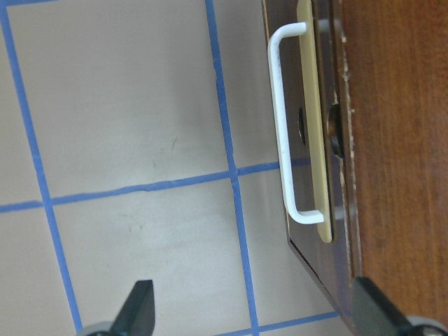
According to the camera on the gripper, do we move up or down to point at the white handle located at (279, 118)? I'd say up.
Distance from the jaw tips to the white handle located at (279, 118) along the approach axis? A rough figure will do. 12 centimetres in the pointing direction.
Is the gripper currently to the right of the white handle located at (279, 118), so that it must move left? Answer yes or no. No
